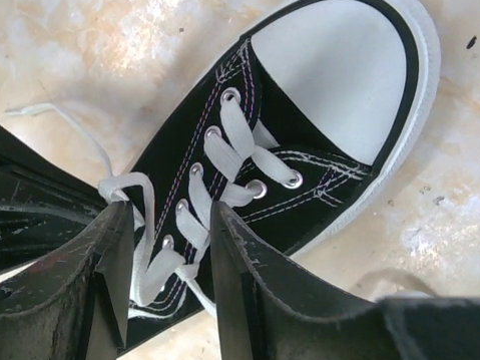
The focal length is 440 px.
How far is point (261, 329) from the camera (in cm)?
6.0
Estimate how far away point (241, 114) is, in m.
0.170
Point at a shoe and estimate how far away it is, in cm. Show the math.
Position in the image: (285, 139)
Endpoints: (190, 92), (332, 234)
Span in pixels = √((332 − 190)² + (234 − 92)²) = 201 px
True span ≈ 8.6 cm
Distance from the camera = focal length × true span / span in pixels = 440 × 8.6 / 201 = 18.8 cm
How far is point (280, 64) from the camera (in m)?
0.166
